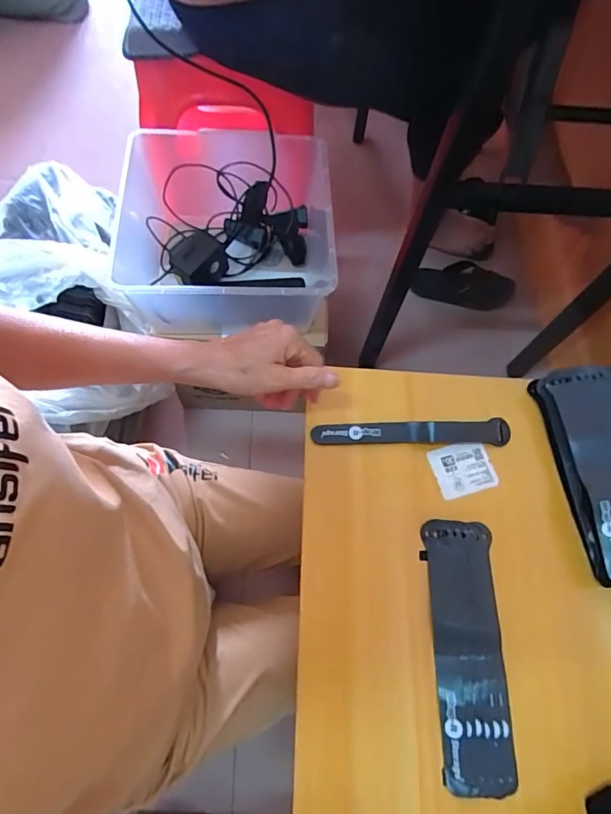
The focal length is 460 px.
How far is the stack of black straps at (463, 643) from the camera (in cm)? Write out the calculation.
Edge pixels: (454, 520), (481, 798)
True size across the view: about 23.5 cm
Apparent size = sqrt((481 - 454)^2 + (798 - 520)^2) = 279 px
Depth = focal length * true size / apparent size = 460 * 23.5 / 279 = 38.7 cm
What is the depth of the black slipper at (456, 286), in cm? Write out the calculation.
Edge pixels: (416, 272), (514, 295)
True size across the view: about 25.2 cm
Apparent size = sqrt((514 - 416)^2 + (295 - 272)^2) = 101 px
Depth = focal length * true size / apparent size = 460 * 25.2 / 101 = 114.8 cm
